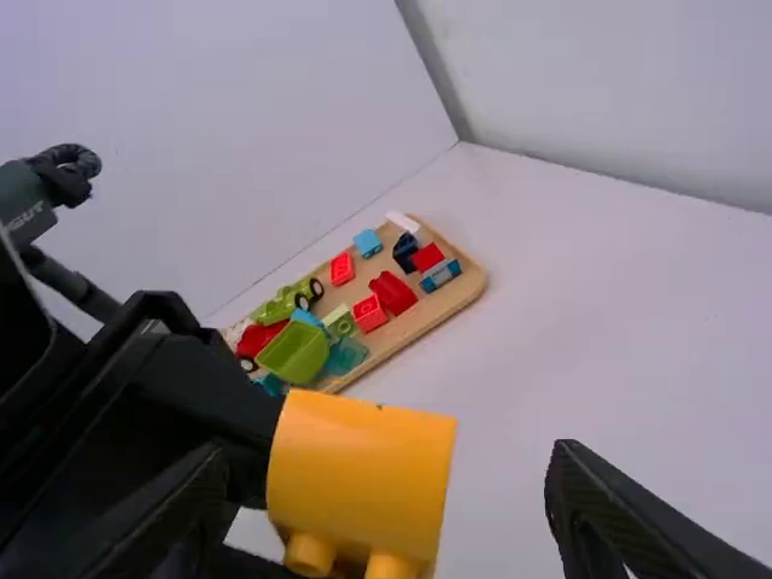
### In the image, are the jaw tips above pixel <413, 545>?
yes

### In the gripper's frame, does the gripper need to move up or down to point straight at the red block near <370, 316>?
down

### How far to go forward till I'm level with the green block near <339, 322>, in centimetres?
38.7 centimetres

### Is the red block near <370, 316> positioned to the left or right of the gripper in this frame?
left

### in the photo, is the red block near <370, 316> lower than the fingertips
no

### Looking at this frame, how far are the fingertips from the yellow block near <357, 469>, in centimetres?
1.6 centimetres

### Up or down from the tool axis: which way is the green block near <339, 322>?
down

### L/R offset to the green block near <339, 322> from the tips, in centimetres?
left by 5.5 centimetres

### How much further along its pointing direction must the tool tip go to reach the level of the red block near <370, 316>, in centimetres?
37.9 centimetres

